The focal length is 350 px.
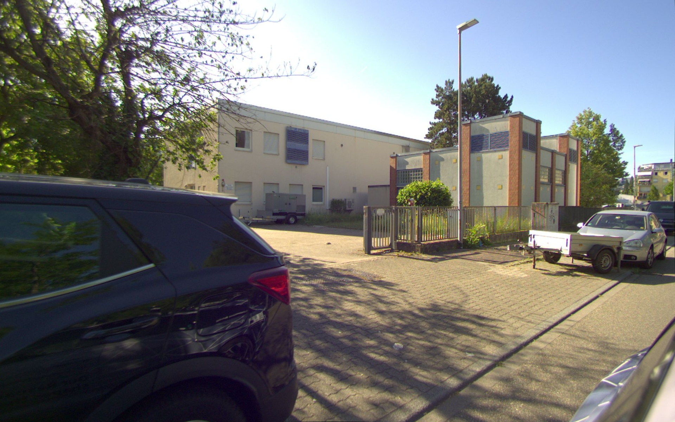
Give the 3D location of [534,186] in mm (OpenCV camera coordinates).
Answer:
(11460, -1107, 19862)

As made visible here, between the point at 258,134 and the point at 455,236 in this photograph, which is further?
the point at 258,134

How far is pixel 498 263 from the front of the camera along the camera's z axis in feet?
27.9

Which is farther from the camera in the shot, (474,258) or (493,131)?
(493,131)

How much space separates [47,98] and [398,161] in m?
20.5

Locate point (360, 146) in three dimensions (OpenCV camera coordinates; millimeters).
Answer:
(2514, -5358, 32022)

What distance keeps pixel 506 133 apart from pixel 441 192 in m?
4.95

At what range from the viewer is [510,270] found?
7.86 meters

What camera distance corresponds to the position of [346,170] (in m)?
30.9

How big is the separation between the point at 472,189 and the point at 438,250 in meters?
11.5

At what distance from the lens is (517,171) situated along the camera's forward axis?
1850 cm

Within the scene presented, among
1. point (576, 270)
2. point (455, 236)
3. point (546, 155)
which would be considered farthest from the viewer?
point (546, 155)

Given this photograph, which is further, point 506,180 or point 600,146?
point 600,146

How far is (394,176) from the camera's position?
80.9 feet

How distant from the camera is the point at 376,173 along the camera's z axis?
33526 millimetres

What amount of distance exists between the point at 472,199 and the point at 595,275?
13222mm

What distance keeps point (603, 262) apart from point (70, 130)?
42.5 ft

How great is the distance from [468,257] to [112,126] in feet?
32.0

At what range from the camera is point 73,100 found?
6.45 metres

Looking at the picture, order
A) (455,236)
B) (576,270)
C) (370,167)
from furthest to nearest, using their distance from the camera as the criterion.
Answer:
(370,167)
(455,236)
(576,270)

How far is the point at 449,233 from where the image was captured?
13817mm

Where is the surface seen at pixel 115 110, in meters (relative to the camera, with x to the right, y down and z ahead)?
(-4.89, -2.08, 7.85)

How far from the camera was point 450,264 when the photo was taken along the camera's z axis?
8183 millimetres
